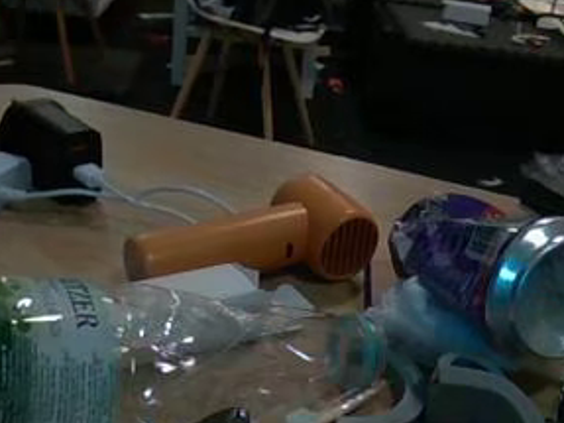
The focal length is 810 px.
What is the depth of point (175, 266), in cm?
36.4
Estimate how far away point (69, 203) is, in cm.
44.7
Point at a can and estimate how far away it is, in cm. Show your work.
Position in the image: (533, 280)
Edge pixels: (490, 335), (514, 219)
Apparent size = √((514 − 490)² + (335 − 219)²) = 118 px
Actual size ≈ 4.6 cm
Distance = focal length × actual size / apparent size = 810 × 4.6 / 118 = 31.6 cm
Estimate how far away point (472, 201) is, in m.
0.381
